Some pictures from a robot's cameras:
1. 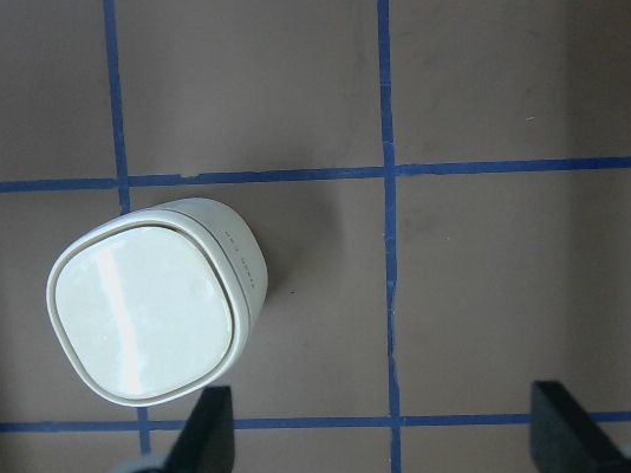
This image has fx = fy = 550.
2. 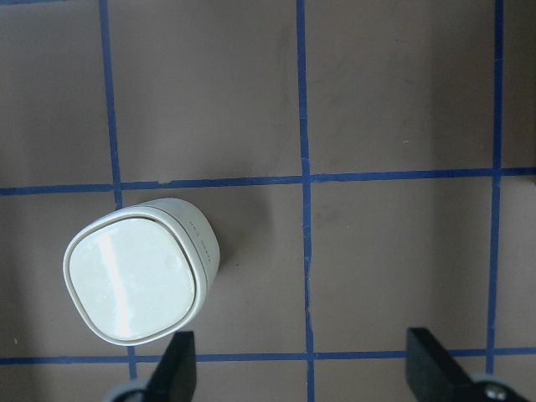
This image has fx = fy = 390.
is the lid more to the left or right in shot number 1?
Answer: left
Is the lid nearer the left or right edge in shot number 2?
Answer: left
